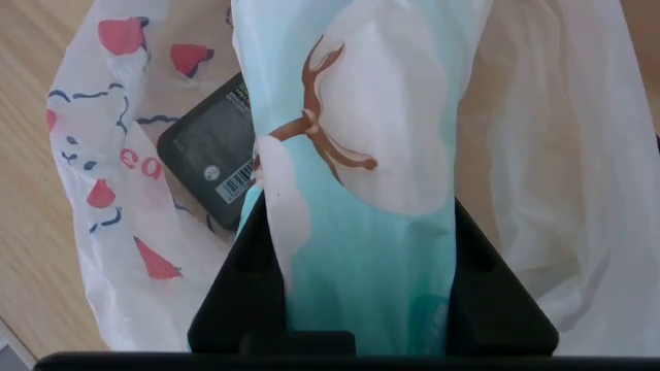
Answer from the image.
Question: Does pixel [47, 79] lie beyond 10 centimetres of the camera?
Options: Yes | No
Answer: Yes

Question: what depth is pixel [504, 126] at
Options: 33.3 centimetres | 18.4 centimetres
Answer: 18.4 centimetres

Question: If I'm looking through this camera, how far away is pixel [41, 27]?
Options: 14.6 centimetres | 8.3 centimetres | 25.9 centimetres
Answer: 25.9 centimetres

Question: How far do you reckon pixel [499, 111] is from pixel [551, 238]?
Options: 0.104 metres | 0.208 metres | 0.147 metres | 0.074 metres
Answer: 0.074 metres

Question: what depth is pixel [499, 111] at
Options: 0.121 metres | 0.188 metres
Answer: 0.188 metres

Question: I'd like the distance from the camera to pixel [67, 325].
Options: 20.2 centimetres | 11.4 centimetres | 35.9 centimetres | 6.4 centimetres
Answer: 20.2 centimetres

